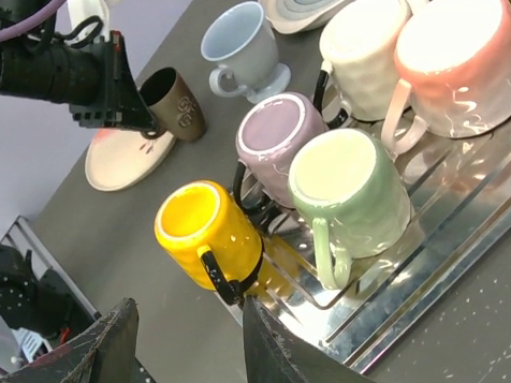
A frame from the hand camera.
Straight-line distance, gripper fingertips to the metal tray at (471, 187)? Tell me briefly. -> Close to 32.0 cm.
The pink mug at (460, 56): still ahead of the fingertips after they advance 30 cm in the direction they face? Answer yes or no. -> no
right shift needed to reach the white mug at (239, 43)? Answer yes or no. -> yes
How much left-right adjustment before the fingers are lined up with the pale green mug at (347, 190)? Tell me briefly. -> 11.6 cm to the right, roughly.
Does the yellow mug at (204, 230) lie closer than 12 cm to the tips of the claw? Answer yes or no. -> no
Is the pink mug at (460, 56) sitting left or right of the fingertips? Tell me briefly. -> Hmm, right.
